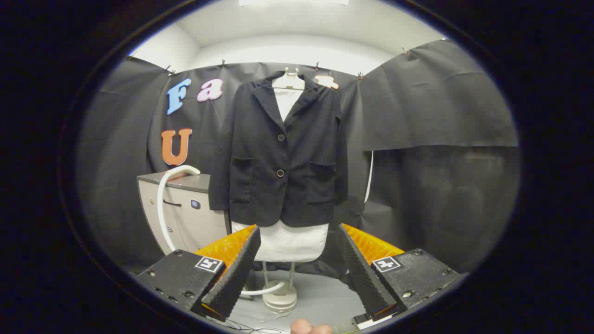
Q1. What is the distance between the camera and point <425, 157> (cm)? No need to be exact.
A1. 55 centimetres.

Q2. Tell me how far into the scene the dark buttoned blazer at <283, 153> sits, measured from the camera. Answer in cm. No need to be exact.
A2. 48 centimetres.

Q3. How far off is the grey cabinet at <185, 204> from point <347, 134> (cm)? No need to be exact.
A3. 111 centimetres.

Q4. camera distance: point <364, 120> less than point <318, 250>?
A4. No.

